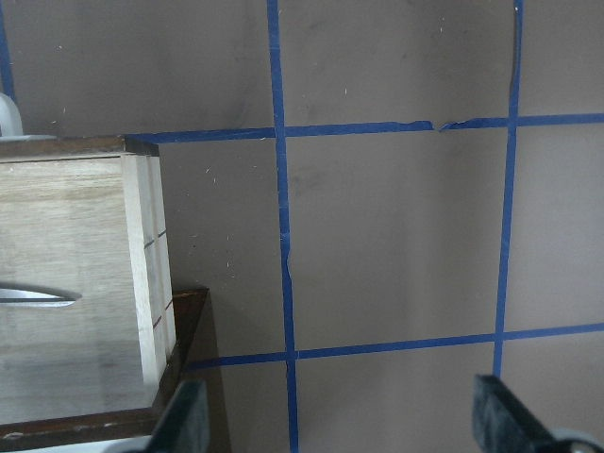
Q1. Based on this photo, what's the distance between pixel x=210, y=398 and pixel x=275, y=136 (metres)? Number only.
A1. 0.291

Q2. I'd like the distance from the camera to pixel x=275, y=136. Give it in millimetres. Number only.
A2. 427

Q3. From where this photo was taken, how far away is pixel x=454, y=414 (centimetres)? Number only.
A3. 51.9

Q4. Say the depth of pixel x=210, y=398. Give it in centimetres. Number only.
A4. 48.0

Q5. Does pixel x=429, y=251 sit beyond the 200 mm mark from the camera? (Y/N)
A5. Y

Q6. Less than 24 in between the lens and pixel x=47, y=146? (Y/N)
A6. Y

